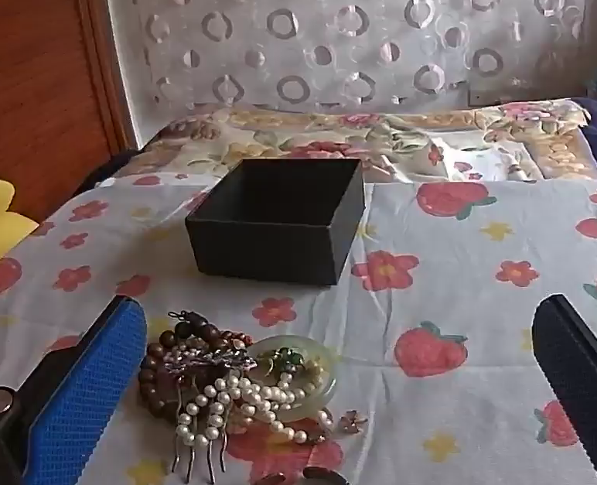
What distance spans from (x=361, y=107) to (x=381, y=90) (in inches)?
4.98

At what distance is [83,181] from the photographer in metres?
1.296

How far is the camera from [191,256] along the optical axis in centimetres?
45.2

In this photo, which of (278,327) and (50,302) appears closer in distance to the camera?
(278,327)

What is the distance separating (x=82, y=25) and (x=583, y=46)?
6.830 feet

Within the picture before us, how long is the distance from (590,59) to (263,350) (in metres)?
2.230

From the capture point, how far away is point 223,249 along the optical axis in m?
0.397

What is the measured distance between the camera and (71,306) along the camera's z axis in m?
0.403

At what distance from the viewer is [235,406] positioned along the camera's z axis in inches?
10.73

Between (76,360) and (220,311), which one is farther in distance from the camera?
(220,311)

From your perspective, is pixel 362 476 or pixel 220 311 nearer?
pixel 362 476

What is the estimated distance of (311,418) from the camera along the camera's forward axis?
27.6 centimetres

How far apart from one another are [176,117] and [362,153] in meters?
1.444

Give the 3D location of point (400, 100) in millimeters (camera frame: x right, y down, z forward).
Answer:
(480, -665, 2147)

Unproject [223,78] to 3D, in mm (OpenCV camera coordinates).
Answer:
(-383, -797, 2236)

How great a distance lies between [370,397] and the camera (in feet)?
0.935

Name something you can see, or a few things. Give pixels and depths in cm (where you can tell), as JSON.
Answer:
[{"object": "hair comb", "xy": [210, 360], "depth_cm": 30.3}, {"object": "black box", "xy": [275, 223]}, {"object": "white sheet", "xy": [497, 421], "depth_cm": 25.0}]

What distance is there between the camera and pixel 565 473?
0.679 feet
